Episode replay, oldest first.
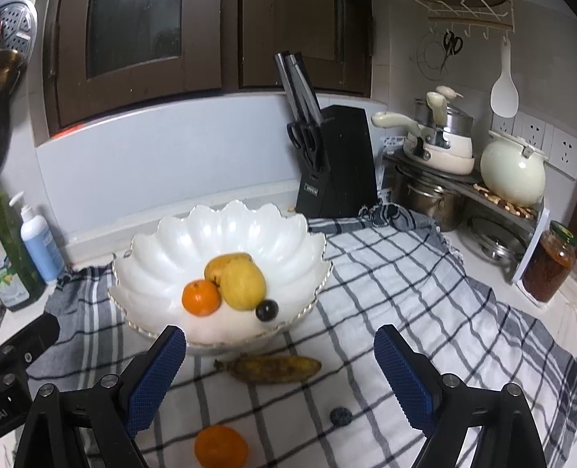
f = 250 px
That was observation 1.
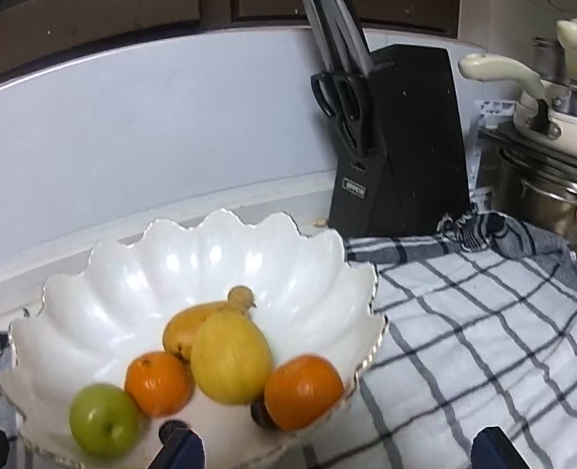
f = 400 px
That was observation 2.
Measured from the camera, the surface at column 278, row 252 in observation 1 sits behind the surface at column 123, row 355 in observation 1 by 15.3cm.
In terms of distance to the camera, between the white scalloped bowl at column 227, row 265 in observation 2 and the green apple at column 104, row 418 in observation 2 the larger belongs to the white scalloped bowl.
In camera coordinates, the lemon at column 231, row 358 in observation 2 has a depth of 23.6cm.
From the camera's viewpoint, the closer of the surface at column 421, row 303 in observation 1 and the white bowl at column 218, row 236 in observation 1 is the surface at column 421, row 303 in observation 1.
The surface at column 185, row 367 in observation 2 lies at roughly 27.5cm from the camera.
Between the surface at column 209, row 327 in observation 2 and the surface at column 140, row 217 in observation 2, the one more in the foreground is the surface at column 209, row 327 in observation 2.
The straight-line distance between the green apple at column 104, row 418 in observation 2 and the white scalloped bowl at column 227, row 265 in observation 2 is 19.6cm.
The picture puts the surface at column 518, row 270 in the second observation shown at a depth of 39.9cm.
